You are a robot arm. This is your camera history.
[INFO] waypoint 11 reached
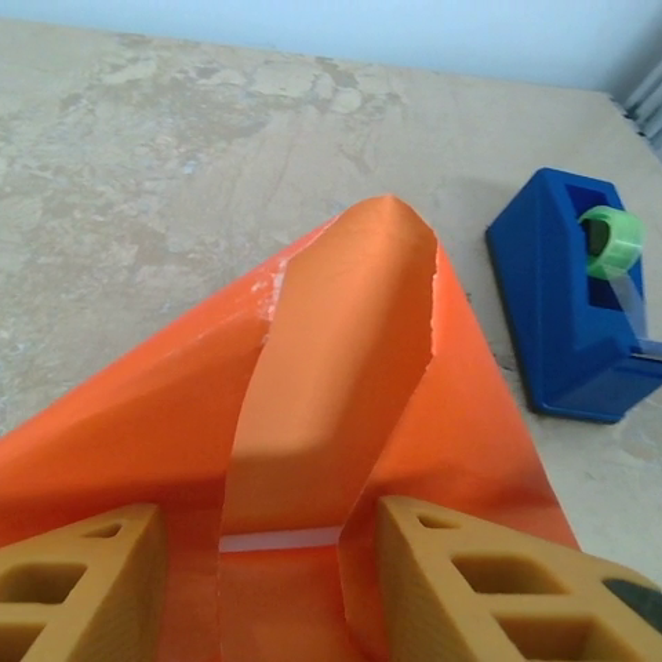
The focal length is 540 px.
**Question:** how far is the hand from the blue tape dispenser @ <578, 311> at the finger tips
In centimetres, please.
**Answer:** 28.1 centimeters

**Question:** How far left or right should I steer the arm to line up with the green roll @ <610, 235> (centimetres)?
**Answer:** right by 20.3 centimeters

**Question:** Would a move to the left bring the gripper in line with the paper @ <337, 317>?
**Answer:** no

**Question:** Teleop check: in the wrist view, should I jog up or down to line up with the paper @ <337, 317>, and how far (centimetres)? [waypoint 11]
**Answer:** up by 3.8 centimeters

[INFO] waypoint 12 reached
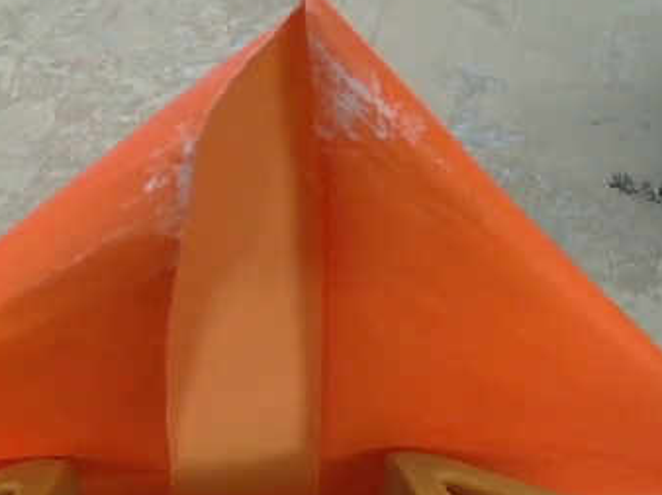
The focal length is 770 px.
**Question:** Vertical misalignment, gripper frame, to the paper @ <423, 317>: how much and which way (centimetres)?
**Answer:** up by 2.5 centimeters

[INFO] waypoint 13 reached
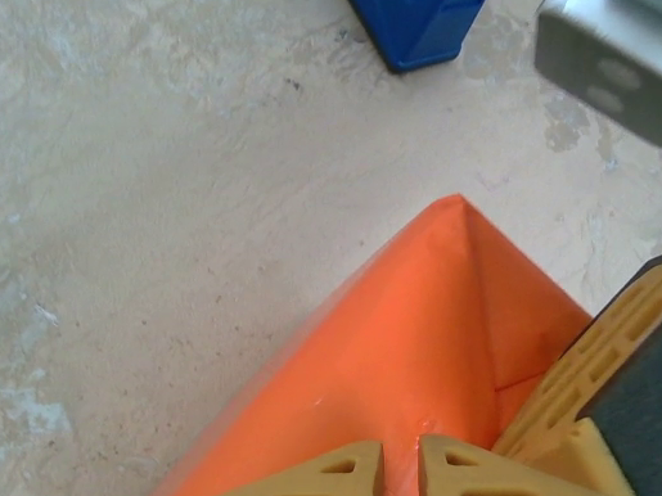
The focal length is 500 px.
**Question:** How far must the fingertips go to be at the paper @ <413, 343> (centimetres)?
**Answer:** 2.8 centimeters

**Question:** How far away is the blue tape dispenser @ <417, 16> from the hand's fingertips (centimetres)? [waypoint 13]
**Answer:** 28.4 centimeters

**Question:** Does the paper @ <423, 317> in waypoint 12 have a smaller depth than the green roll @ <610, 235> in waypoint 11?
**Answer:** yes

